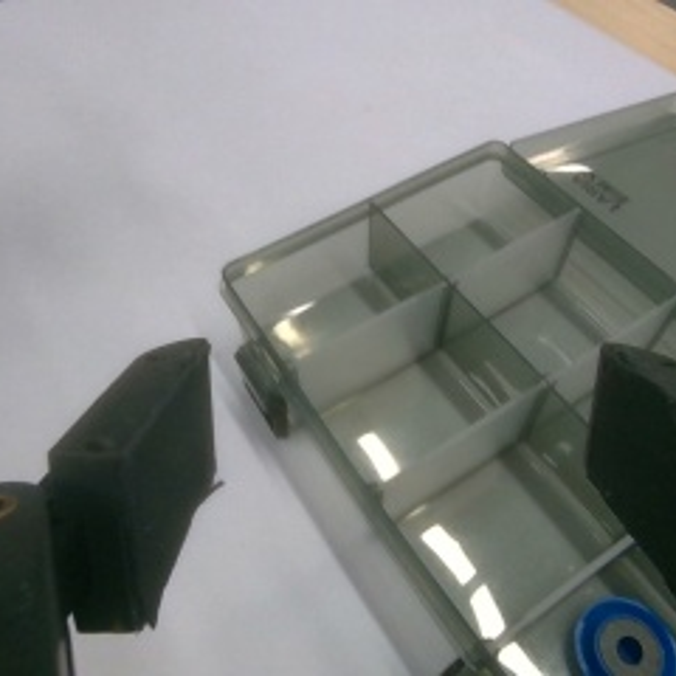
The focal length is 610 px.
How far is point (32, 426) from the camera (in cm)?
22.8
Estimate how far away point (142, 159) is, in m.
0.312
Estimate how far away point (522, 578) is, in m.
0.194
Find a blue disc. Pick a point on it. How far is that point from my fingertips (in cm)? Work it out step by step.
Where the fingertips would meet: pixel (393, 373), depth ≈ 11.2 cm
Blue disc: pixel (626, 646), depth ≈ 17.9 cm
Forward = object depth - fingertip depth = 17.9 - 11.2 = 6.7 cm
Right of the fingertips ≈ 7.4 cm
Down from the fingertips ≈ 8.4 cm
Total distance = √(forward² + right² + down²) = √(6.7² + 7.4² + 8.4²) = 13.0 cm
